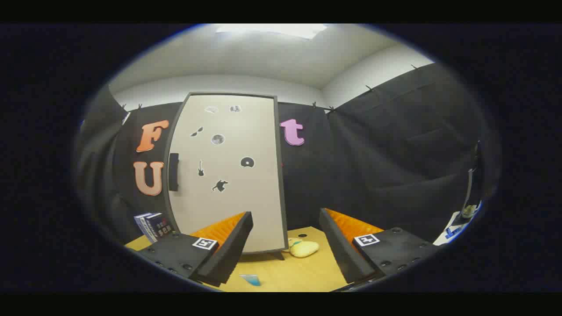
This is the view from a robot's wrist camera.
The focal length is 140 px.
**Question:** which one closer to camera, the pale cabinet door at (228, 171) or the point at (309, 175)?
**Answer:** The pale cabinet door at (228, 171)

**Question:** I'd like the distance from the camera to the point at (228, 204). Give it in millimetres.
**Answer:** 406 millimetres

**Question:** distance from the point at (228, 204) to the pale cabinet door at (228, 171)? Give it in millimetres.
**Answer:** 117 millimetres

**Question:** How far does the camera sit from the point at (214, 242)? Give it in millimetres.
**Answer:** 70 millimetres

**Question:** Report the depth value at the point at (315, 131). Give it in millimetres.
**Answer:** 1192 millimetres

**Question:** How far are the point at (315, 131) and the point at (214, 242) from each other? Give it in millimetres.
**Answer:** 1225 millimetres

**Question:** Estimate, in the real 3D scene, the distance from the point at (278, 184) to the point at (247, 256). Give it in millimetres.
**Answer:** 423 millimetres

